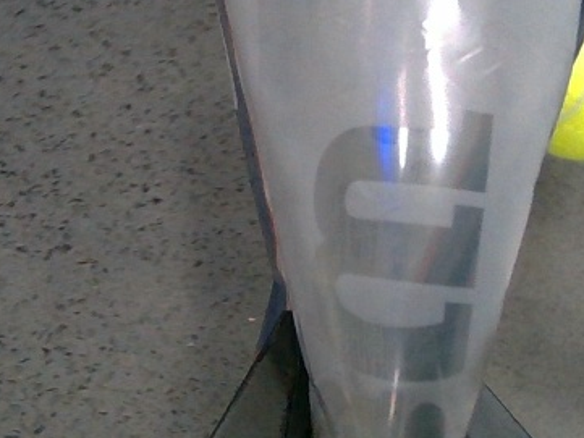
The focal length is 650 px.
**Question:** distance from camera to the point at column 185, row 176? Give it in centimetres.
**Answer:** 20.3

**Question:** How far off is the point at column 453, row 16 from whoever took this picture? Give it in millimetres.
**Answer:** 63

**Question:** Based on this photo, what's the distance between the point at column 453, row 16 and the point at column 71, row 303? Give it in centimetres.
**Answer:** 14.9

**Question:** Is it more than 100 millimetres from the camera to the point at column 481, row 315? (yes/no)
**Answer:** No.

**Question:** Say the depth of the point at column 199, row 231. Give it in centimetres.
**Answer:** 20.9

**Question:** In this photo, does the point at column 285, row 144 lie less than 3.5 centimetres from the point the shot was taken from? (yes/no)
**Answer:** No.

